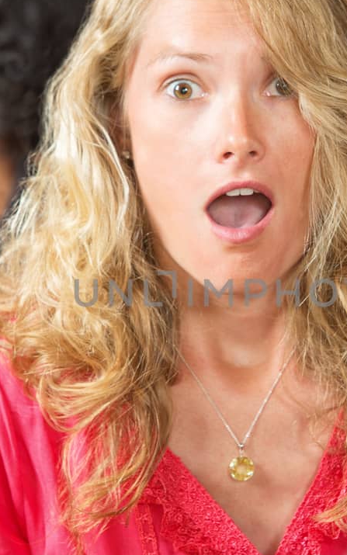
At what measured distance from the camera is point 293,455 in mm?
2704

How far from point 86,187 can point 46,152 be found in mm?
202

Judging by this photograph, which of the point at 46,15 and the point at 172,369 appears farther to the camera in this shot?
the point at 46,15

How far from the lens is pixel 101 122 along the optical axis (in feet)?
8.87

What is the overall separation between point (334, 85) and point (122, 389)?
330mm

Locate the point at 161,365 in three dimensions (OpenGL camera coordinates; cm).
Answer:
(-1, -8, -268)

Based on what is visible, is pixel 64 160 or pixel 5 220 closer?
pixel 64 160

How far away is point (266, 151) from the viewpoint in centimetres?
253

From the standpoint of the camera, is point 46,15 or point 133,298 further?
point 46,15

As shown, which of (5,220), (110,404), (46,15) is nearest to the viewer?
(110,404)

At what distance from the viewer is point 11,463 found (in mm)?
2512

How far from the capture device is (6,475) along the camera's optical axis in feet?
8.25

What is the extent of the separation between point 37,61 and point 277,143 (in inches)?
74.7

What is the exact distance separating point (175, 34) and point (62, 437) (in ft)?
1.21

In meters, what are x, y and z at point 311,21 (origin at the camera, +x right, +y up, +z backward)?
(0.12, 0.23, -2.54)

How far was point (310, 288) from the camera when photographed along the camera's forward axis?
9.10 ft

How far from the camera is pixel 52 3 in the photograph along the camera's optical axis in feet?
14.5

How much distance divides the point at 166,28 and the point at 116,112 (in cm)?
17

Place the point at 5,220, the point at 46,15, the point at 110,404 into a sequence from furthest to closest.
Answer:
the point at 46,15 → the point at 5,220 → the point at 110,404

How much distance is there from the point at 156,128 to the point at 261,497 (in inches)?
14.0

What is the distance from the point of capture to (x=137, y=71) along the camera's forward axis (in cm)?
262

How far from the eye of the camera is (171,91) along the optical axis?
8.41ft

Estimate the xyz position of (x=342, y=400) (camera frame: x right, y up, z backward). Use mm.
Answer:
(160, -116, -2721)
